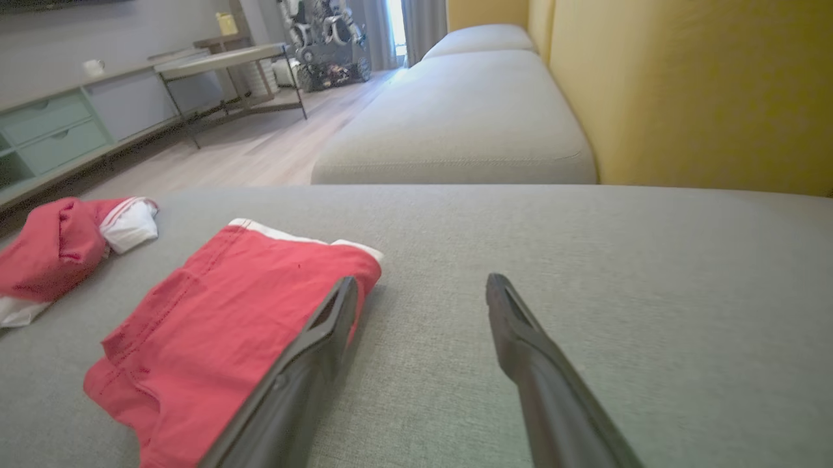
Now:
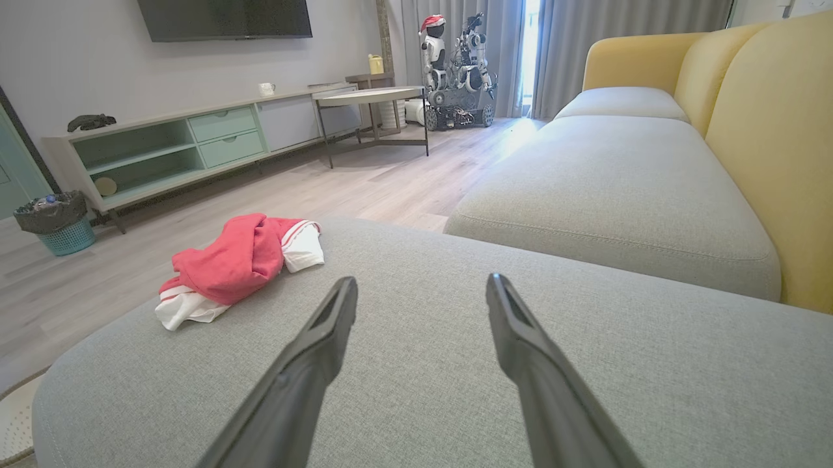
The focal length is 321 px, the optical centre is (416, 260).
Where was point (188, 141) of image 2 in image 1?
[4, 145]
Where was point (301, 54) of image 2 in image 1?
[129, 21]
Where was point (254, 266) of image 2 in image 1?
[62, 252]
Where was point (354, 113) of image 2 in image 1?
[212, 83]
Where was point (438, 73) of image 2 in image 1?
[302, 27]
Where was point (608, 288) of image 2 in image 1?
[433, 199]
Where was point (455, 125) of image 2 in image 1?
[333, 83]
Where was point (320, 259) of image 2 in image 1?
[151, 232]
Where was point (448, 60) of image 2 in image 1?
[309, 12]
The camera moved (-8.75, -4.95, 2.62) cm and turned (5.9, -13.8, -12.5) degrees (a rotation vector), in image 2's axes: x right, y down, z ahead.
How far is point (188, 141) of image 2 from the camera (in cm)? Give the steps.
In image 1: (4, 145)
Lens distortion: too large to triangulate
Depth by eye: about 182.4 cm
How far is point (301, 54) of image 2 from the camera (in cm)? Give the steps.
In image 1: (129, 21)
Lens distortion: too large to triangulate
Depth by eye: about 259.7 cm
